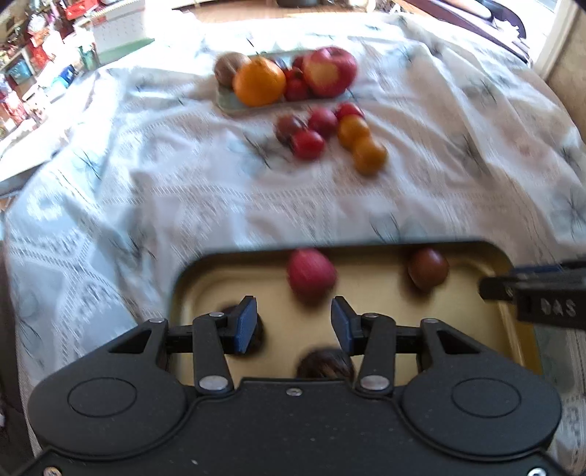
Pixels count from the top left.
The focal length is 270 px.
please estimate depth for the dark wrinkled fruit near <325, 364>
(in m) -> Around 0.176 meters.
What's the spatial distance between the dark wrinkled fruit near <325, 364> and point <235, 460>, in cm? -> Approximately 15.0 centimeters.
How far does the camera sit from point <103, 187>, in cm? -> 27.6 centimeters, roughly.
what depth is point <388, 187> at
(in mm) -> It's roughly 271 millimeters from the lens.
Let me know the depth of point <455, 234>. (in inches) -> The depth is 9.7 inches.
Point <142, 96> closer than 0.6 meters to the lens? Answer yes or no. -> yes
